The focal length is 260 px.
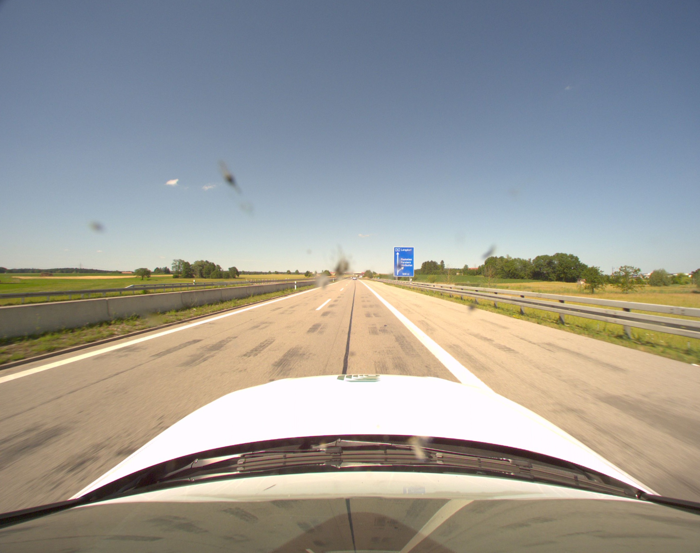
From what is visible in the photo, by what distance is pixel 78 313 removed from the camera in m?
7.54

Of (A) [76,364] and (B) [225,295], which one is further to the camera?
(B) [225,295]

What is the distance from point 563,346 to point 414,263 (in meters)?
44.9

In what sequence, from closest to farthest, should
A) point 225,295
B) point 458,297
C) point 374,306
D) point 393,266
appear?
point 374,306 < point 225,295 < point 458,297 < point 393,266

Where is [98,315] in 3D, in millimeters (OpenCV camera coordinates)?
(-7928, 1249, 8100)

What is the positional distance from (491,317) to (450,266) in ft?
181

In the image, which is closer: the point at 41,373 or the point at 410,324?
the point at 41,373

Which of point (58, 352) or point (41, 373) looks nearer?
point (41, 373)

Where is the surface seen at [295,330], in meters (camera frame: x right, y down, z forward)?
(-1.79, 1.64, 7.89)

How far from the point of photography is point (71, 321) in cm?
731

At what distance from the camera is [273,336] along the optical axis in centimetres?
699

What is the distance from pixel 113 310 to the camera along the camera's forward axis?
8.61m

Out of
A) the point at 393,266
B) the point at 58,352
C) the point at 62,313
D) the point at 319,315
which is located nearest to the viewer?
the point at 58,352

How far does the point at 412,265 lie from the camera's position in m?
49.8

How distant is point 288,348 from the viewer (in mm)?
5877

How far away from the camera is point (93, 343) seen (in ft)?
21.6

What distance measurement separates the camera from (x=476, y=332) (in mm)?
7101

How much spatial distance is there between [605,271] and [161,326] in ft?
287

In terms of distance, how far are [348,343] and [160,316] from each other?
8.05m

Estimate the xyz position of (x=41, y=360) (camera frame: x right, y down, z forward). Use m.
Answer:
(-6.45, 1.75, 5.39)

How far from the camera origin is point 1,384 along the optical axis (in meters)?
4.00

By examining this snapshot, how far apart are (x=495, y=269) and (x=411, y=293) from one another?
48.0 metres

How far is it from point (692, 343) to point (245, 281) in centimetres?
5276
